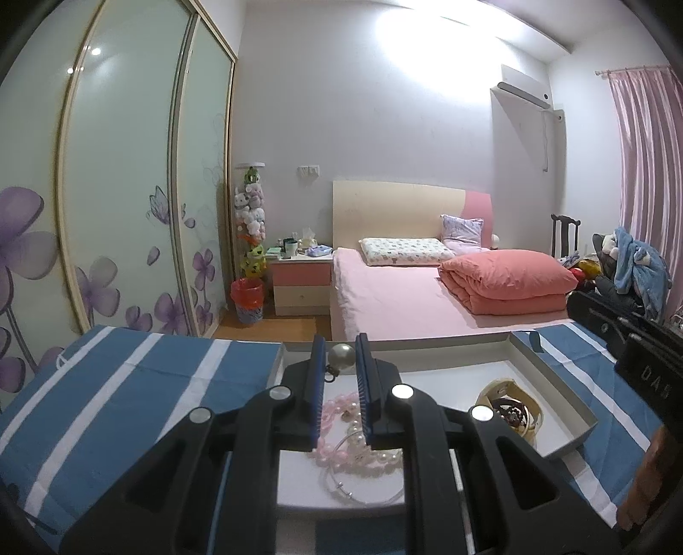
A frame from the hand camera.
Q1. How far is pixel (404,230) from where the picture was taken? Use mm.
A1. 2119 millimeters

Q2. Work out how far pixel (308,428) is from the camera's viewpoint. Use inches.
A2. 2.5 inches

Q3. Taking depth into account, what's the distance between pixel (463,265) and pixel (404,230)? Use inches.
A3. 36.7 inches

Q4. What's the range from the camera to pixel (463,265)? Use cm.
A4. 125.5 centimeters

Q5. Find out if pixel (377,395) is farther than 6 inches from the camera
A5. no

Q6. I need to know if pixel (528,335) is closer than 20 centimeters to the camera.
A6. no

